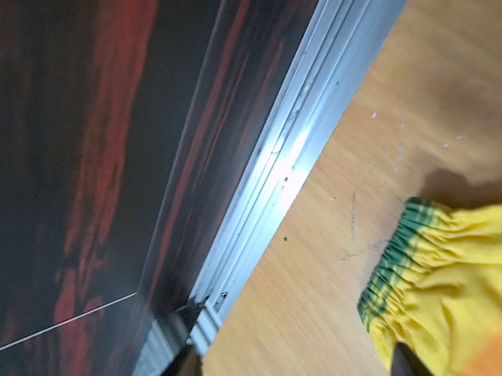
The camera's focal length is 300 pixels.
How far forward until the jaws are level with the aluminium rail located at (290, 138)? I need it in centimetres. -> 15.2 cm forward.
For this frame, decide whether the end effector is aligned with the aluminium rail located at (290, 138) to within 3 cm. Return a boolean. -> True
